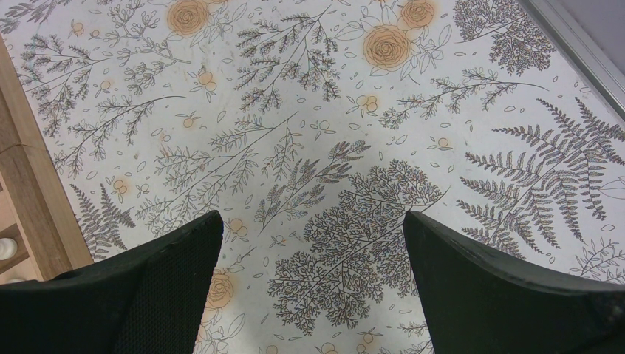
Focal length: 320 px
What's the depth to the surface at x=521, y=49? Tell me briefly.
From the viewpoint of this photo, the surface at x=521, y=49 is 10 inches away.
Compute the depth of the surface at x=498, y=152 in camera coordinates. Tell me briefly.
From the lens, the surface at x=498, y=152 is about 10 inches away.
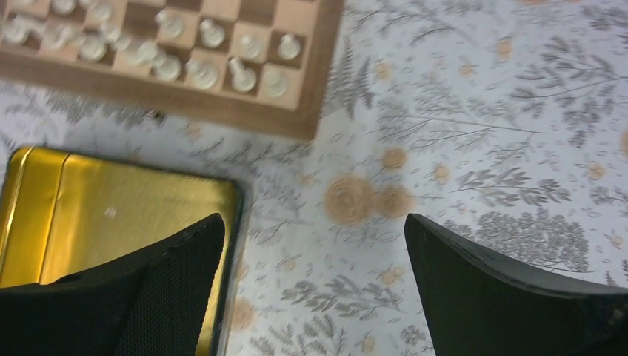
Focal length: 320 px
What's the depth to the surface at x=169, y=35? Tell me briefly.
From the viewpoint of this photo, the surface at x=169, y=35 is 10 inches away.
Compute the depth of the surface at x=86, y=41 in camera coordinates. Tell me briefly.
From the lens, the surface at x=86, y=41 is about 10 inches away.
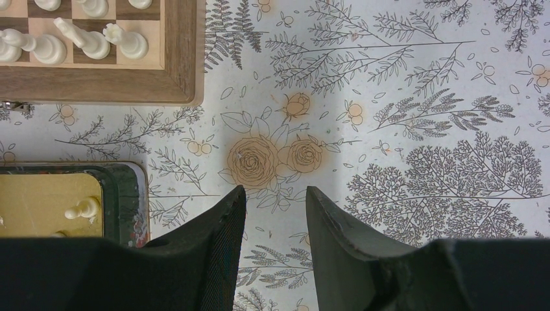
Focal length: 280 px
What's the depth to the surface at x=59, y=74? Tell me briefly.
From the viewpoint of this photo, the surface at x=59, y=74 is 8 inches away.
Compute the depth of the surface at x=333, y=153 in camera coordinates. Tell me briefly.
From the lens, the surface at x=333, y=153 is about 9 inches away.
